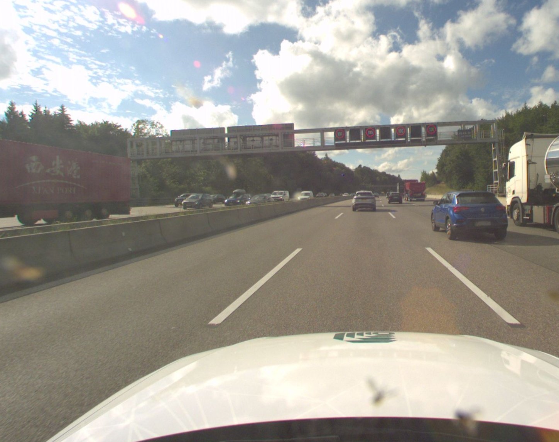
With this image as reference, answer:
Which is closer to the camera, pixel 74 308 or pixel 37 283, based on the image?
pixel 74 308

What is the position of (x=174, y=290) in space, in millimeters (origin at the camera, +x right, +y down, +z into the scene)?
(-1573, 1065, 6572)

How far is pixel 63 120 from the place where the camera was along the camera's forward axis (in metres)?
90.1

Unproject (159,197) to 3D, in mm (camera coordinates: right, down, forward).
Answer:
(-18413, -4029, 66157)

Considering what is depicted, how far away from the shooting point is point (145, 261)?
9585mm

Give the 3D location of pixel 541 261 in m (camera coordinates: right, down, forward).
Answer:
(5.47, 0.87, 6.96)

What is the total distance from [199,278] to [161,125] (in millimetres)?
71078

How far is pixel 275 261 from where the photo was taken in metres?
8.78

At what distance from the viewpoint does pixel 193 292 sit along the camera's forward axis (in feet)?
20.9

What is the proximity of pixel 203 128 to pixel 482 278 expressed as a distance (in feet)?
165

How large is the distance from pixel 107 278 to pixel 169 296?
7.06ft

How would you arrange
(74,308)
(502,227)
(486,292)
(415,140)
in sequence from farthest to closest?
1. (415,140)
2. (502,227)
3. (74,308)
4. (486,292)

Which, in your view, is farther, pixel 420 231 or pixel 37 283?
pixel 420 231

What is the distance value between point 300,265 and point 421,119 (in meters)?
40.9

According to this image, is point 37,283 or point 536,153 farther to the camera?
point 536,153

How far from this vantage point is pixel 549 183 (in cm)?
1236

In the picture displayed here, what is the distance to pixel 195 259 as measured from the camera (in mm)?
9510

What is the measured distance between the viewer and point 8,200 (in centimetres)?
1979

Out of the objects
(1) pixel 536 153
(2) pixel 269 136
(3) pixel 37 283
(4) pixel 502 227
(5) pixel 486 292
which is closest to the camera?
(5) pixel 486 292

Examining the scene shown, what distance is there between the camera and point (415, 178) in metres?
62.9

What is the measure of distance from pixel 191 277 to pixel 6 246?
3073mm

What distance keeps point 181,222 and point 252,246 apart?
343 centimetres

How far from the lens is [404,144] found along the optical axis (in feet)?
143
